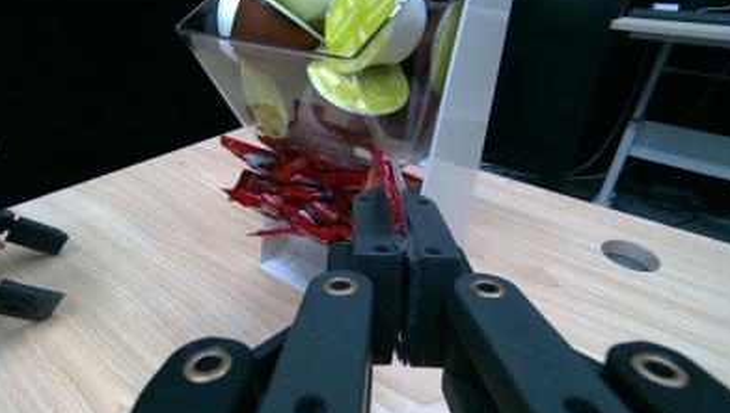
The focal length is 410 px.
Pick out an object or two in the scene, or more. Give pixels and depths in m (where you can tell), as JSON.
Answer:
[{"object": "pods", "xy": [364, 84], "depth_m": 0.197}, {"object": "sachet", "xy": [386, 183]}]

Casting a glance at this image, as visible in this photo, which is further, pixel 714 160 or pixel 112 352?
pixel 714 160

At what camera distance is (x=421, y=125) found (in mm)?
240

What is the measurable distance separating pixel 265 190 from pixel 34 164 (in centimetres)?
79.2

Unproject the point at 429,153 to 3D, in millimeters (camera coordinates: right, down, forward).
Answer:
(40, -33, 256)

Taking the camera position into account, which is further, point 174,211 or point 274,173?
point 174,211

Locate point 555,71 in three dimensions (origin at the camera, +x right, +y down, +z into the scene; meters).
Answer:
(0.688, -0.488, 1.471)

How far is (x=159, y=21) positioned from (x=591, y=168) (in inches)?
71.03

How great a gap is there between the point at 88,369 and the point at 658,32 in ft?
4.88

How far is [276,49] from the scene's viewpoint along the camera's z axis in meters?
0.19

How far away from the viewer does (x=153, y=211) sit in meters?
0.43

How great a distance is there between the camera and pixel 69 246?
37.5 cm

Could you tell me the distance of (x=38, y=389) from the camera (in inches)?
9.82

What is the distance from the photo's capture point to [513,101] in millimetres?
1669

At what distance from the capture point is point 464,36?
0.23 metres

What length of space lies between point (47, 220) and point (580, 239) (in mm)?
548

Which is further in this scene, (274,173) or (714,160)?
(714,160)

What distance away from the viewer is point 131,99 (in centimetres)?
90.9
